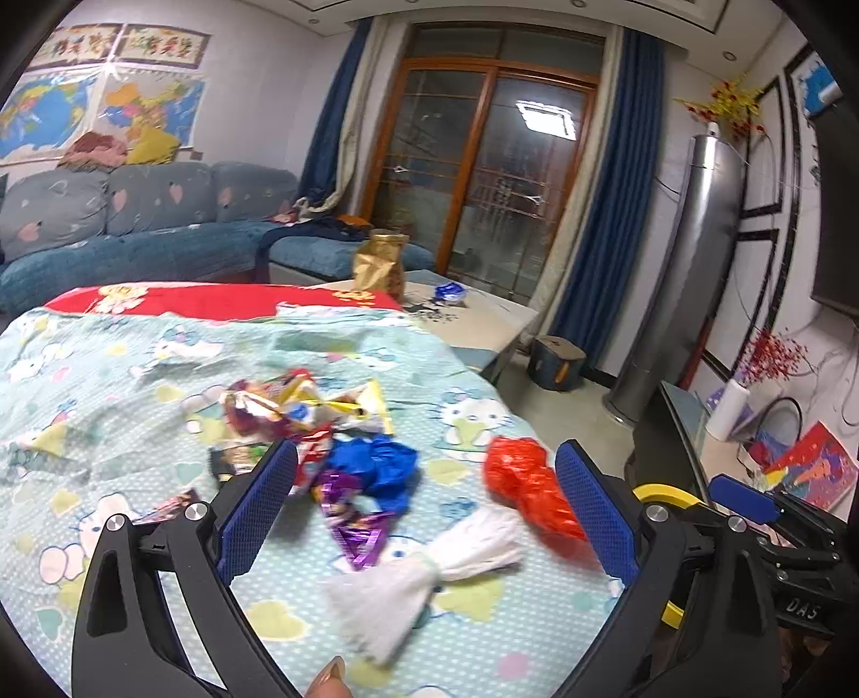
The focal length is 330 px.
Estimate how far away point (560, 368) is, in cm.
174.1
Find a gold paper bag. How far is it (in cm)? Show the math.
Location: (381, 263)
Edges: (352, 264), (402, 267)
Apparent size = √((402 − 352)² + (267 − 264)²) = 50 px
Physical size ≈ 17.0 cm
Distance from the camera = focal length × physical size ÷ apparent size = 330 × 17.0 ÷ 50 = 112.2 cm
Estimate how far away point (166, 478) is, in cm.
17.4
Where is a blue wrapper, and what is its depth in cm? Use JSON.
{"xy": [450, 291], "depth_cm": 133.1}
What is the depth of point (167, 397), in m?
0.237
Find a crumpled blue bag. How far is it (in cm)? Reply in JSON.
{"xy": [378, 470], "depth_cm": 23.5}
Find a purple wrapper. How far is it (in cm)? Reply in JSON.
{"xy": [357, 528], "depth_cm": 19.0}
